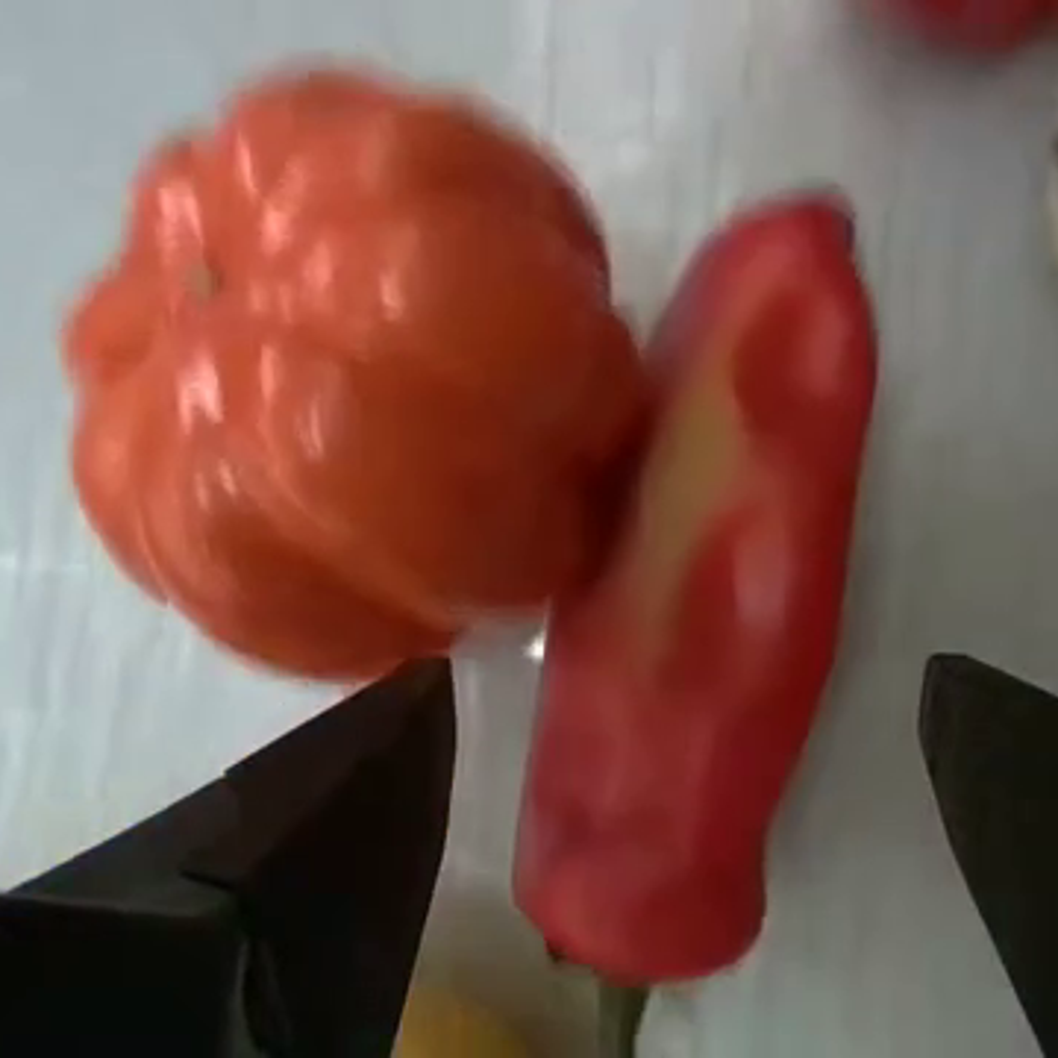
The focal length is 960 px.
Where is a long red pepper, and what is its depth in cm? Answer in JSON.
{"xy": [712, 589], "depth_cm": 12.4}
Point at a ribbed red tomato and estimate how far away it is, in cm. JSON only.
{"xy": [342, 412], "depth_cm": 9.7}
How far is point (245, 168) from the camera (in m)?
0.106
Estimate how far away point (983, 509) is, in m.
0.156
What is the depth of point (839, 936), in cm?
15.5
